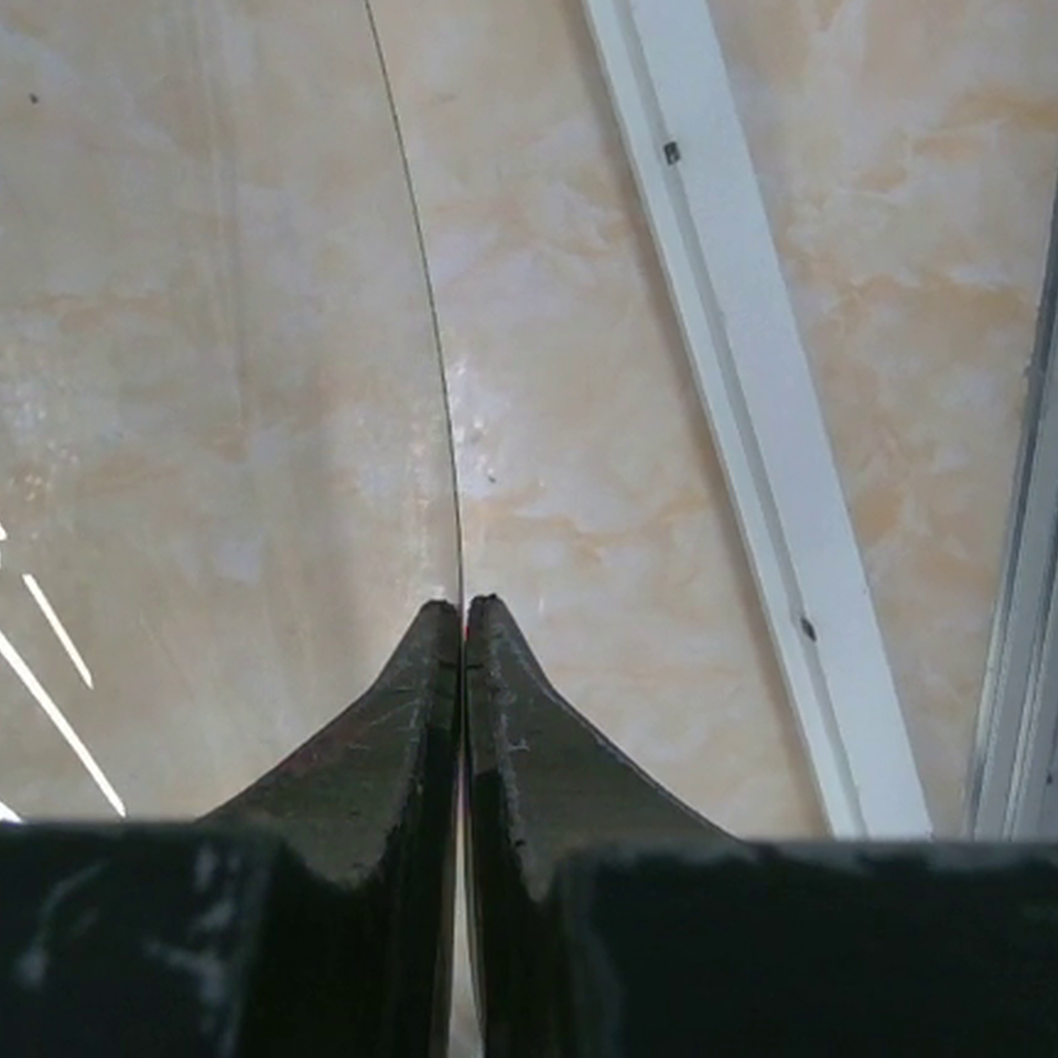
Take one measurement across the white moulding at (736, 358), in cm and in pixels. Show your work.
True size ≈ 2.5 cm
Edges: (694, 370), (798, 341)
Size in pixels = √((798 - 694)² + (370 - 341)²) = 108 px
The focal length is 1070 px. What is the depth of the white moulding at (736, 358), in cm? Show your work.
Distance = focal length · true size / size in pixels = 1070 · 2.5 / 108 = 24.8 cm
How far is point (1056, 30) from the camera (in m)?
0.276
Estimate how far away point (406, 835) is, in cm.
7.4
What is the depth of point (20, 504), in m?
0.245
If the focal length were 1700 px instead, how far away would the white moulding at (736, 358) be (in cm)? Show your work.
Distance = focal length · true size / size in pixels = 1700 · 2.5 / 108 = 39.4 cm
